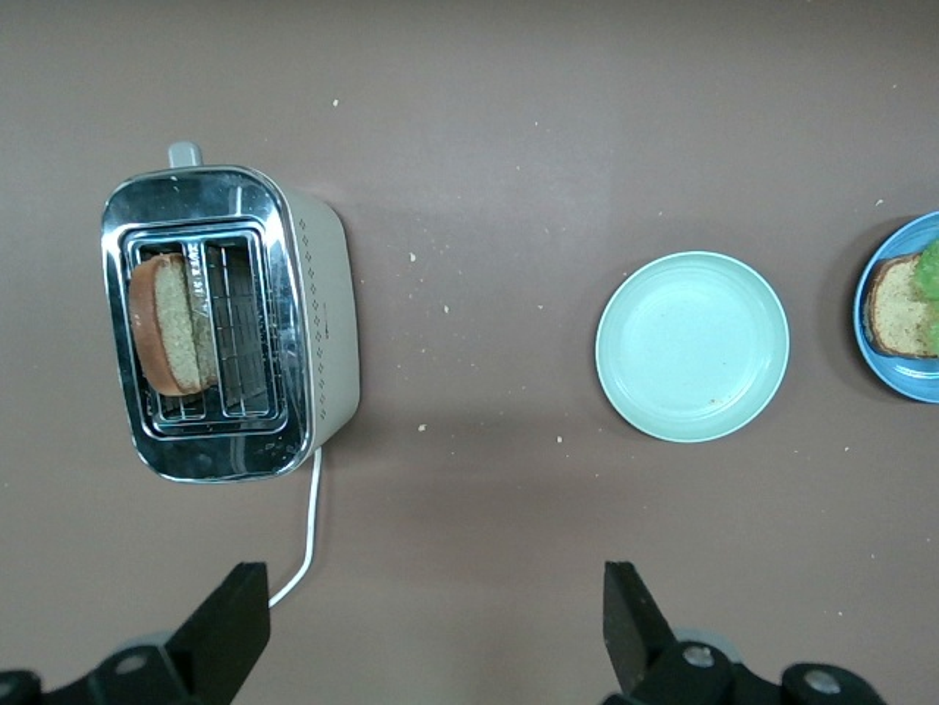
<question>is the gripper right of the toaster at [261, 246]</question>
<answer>yes</answer>
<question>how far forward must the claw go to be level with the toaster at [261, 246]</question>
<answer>27.7 cm ahead.</answer>
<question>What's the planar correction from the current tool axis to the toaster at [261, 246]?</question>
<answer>Shift 15.1 cm left and 12.4 cm up.</answer>
